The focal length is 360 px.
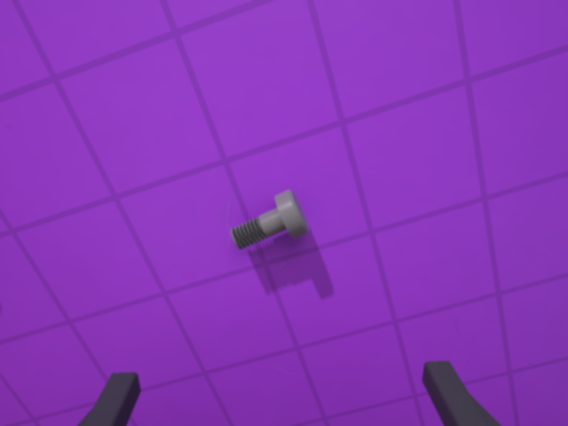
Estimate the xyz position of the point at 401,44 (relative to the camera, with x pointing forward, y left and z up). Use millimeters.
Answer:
(160, -52, 74)

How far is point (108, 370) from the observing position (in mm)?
220

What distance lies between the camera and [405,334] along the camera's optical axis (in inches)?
8.39

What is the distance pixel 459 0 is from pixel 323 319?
169 mm

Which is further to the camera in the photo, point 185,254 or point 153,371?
point 153,371

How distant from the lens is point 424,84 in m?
0.166

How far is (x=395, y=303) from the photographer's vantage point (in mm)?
206

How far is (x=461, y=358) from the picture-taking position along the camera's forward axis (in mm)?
220

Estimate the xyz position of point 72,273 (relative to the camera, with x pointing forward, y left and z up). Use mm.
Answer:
(198, 115, -33)

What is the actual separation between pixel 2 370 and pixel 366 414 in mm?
226

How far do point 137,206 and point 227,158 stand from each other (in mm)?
53

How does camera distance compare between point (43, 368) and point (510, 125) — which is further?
point (43, 368)

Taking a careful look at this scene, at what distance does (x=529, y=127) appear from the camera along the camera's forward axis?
173 millimetres

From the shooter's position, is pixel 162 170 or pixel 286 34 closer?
pixel 286 34

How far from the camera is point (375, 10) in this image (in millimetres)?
156

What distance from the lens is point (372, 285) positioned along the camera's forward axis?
20.2cm

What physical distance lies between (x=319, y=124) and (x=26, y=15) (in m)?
0.134
